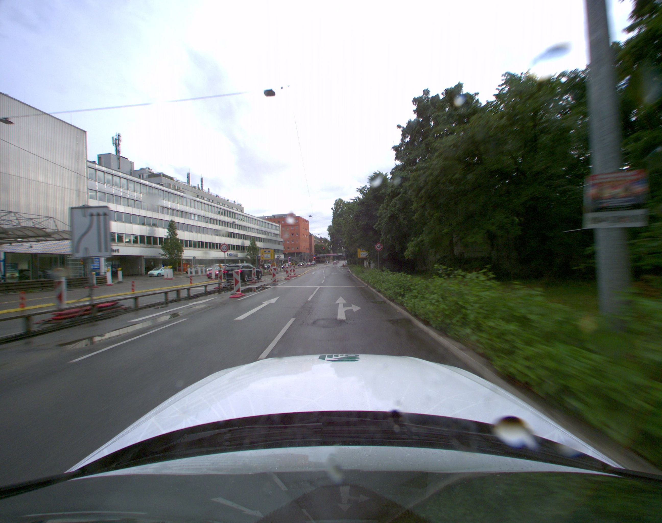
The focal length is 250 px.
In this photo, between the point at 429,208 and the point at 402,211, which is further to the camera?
the point at 402,211

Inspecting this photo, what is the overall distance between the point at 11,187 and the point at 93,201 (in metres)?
12.9

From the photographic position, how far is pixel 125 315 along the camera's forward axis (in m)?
8.02

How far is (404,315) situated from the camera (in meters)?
7.10

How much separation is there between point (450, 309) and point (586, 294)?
13.7 ft

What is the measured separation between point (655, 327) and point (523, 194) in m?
7.34

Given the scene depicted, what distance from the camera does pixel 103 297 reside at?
13.4m

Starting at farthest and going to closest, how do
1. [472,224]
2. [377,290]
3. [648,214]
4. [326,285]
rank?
[326,285] > [377,290] > [472,224] > [648,214]

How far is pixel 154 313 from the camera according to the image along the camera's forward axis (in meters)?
8.21

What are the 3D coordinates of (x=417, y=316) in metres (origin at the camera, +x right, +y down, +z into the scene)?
(2.16, 1.48, 6.56)

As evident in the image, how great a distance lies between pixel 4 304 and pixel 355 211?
24.2 m

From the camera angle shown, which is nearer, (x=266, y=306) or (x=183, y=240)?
(x=266, y=306)

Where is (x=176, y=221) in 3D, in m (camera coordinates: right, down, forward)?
(-33.36, -7.90, 52.03)

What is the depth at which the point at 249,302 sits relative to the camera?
1002 cm

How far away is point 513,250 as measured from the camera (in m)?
14.5

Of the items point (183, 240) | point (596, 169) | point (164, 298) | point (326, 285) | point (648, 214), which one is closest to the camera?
point (596, 169)

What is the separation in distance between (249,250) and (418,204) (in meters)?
71.8

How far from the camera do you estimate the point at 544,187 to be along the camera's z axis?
819 cm

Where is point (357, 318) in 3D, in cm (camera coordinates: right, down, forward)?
(60, 161, 690)

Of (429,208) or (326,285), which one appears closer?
(429,208)

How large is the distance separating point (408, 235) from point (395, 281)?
8492 millimetres

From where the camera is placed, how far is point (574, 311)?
2.76m

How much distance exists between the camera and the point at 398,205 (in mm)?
14634
